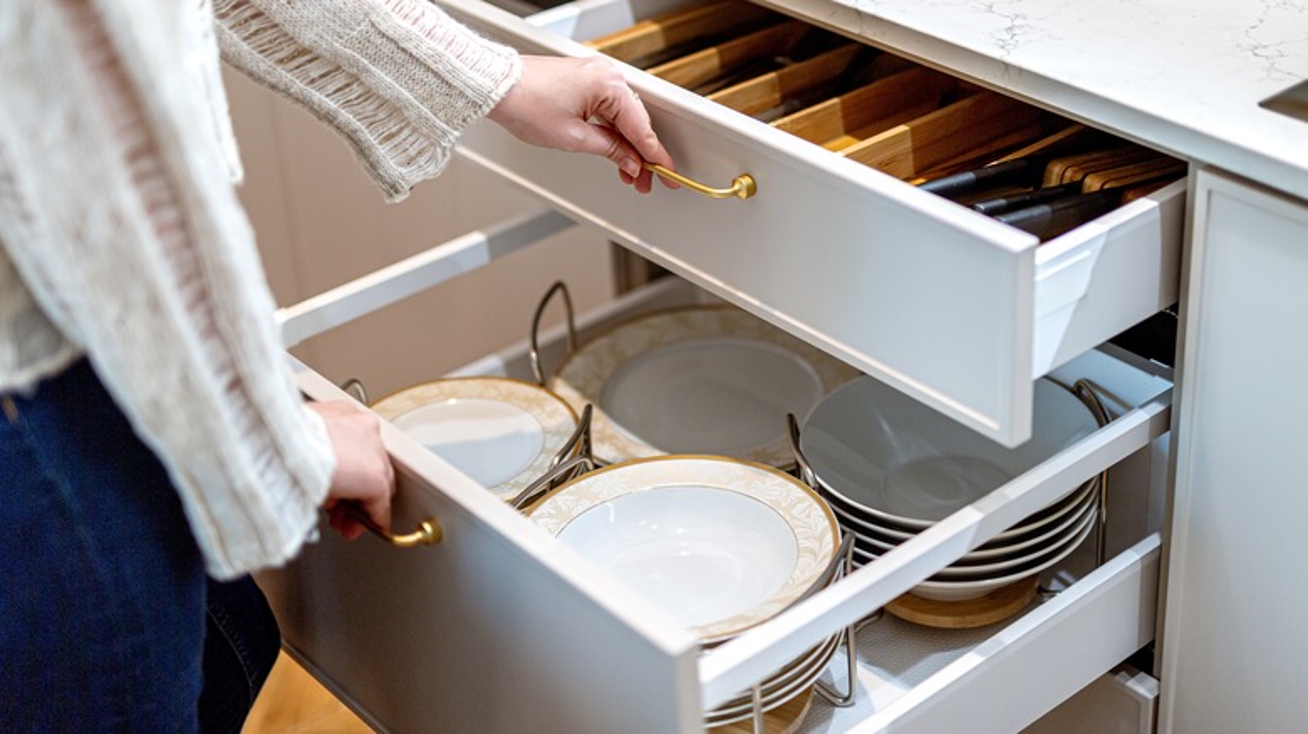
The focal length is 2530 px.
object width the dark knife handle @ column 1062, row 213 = 2 centimeters
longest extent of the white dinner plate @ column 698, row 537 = 23 centimeters
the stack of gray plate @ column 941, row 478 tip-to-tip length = 24 centimeters
